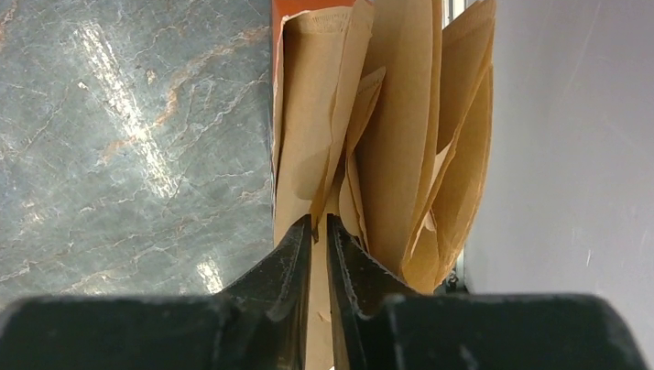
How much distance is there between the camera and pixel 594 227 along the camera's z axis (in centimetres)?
22.3

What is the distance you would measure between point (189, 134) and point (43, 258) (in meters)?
0.187

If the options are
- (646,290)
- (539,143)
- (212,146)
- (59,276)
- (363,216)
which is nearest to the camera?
(363,216)

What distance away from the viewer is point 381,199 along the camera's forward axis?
14.1cm

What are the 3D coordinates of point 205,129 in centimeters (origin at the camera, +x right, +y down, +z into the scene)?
(-9.3, -4.3, 30.1)

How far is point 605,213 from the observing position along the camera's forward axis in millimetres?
212

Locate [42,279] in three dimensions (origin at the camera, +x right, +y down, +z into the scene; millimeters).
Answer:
(-263, 88, 361)

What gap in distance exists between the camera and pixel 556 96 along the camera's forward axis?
0.229 metres

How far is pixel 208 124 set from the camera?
0.981ft

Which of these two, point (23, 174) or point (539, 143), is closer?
point (539, 143)

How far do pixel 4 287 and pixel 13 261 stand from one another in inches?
1.40

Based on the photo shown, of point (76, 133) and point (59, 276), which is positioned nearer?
point (76, 133)

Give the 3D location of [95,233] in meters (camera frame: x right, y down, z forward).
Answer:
(-0.202, 0.043, 0.341)

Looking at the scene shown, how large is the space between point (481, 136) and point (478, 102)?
0.040 feet

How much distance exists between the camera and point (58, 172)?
12.05 inches

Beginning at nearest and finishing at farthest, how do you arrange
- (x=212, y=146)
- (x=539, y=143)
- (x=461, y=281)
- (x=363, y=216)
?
1. (x=363, y=216)
2. (x=539, y=143)
3. (x=212, y=146)
4. (x=461, y=281)

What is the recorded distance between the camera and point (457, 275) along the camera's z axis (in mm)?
482

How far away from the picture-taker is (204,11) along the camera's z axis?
25.7 cm

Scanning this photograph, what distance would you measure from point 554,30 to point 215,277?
33.8cm

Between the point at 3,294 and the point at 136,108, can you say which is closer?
the point at 136,108

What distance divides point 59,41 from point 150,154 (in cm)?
9.6

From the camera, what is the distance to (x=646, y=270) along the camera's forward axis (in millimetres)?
192

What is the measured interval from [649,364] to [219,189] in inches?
11.81
